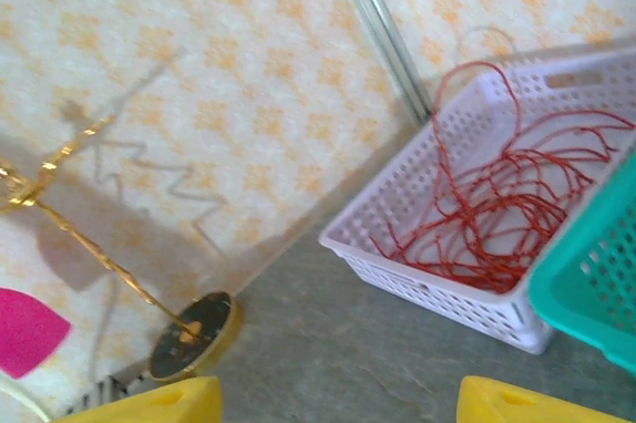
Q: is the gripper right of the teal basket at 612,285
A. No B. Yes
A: A. No
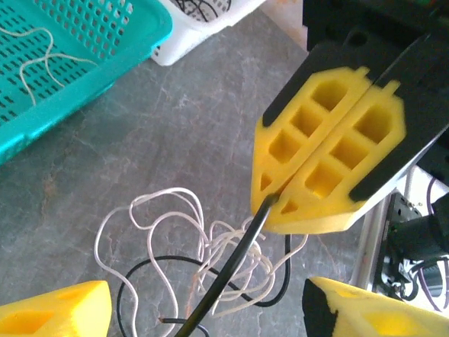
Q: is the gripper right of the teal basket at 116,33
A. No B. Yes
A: B. Yes
